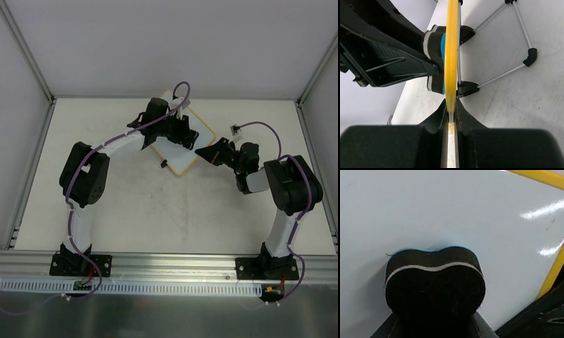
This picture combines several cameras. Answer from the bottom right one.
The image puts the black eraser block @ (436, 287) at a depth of 0.123 m.
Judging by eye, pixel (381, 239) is 0.128 m from the camera.
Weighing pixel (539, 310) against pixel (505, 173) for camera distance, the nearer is pixel (505, 173).
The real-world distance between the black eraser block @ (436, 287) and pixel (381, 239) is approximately 0.029 m.
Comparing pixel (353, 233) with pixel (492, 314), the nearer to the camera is pixel (353, 233).
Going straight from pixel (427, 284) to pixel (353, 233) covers 0.034 m.
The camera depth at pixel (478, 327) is 0.119 m.
